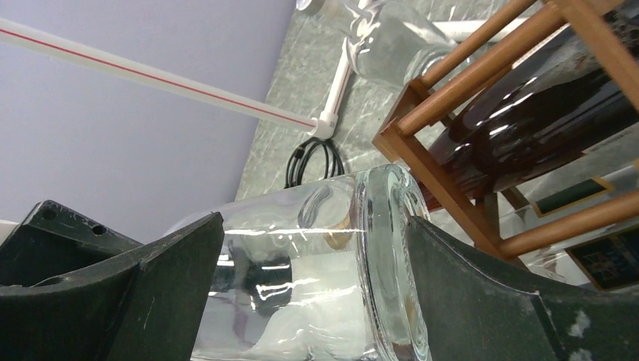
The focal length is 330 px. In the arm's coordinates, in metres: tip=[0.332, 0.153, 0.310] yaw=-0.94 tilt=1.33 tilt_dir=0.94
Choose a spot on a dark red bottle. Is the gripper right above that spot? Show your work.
Dark red bottle: at (555, 107)
Where the gripper would land: (342, 224)
Offset right in the picture ≈ 0.072 m
Offset up in the picture ≈ 0.072 m
Picture right, in the arm's axes = (cos(yaw), sin(yaw)) = (cos(-0.94), sin(-0.94)) = (0.590, -0.808)
Picture up, in the arm's axes = (-sin(yaw), cos(yaw)) = (0.808, 0.590)
Move = offset right · picture right + offset up · picture up = 0.072 · (0.590, -0.808) + 0.072 · (0.808, 0.590) = (0.101, -0.016) m
New position = tip + move = (0.332, 0.153) + (0.101, -0.016) = (0.433, 0.137) m
Distance to move = √(0.101² + (-0.016)²) = 0.102 m
Lined up (within 0.02 m)? 0.102 ≥ 0.02, so no
